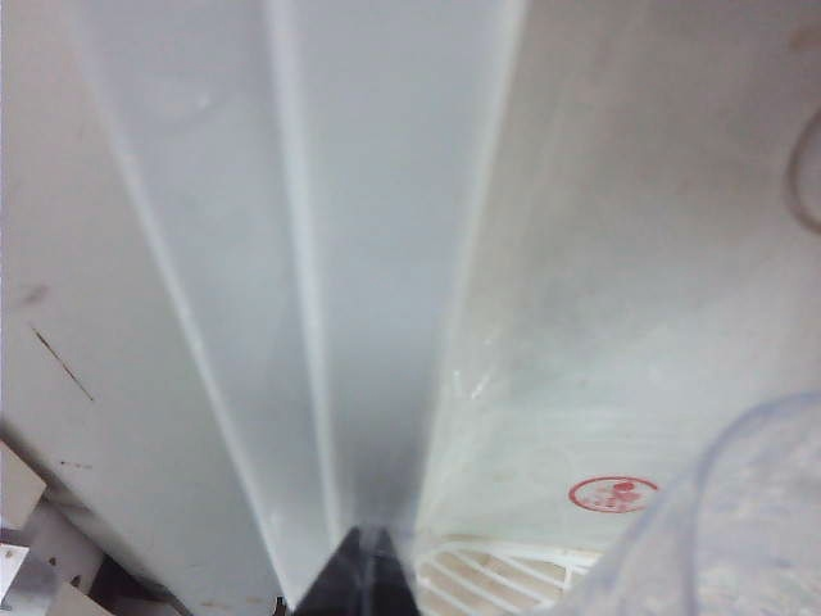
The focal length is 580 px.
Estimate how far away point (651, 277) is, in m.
0.104
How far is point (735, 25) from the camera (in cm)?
7.3
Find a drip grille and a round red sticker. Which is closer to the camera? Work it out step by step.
Drip grille: pixel (500, 570), depth ≈ 20.1 cm
Round red sticker: pixel (615, 493), depth ≈ 17.2 cm
Comparison: 17.2 < 20.1
Closer: round red sticker
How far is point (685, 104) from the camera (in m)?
0.081
